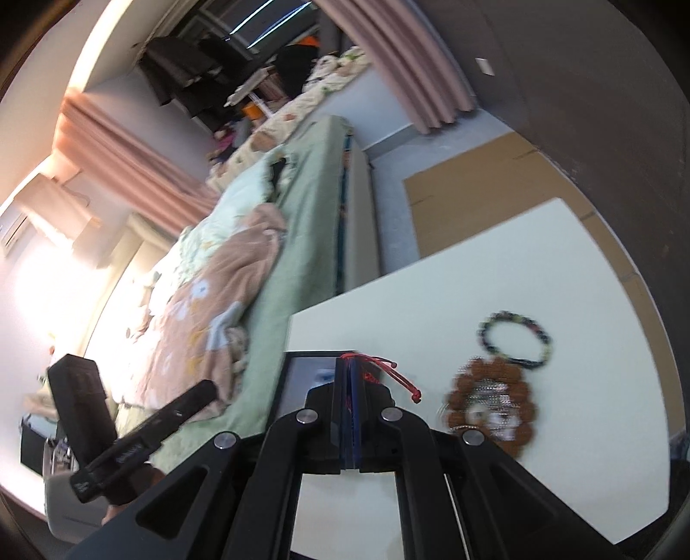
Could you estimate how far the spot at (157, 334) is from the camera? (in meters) about 1.062 meters
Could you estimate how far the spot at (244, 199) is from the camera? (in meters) about 0.859 meters
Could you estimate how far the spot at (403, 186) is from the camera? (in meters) about 1.273 meters
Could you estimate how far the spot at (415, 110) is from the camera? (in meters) about 1.208 meters
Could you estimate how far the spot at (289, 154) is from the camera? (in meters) about 1.033 meters
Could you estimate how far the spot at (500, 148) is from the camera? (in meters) about 0.950 meters
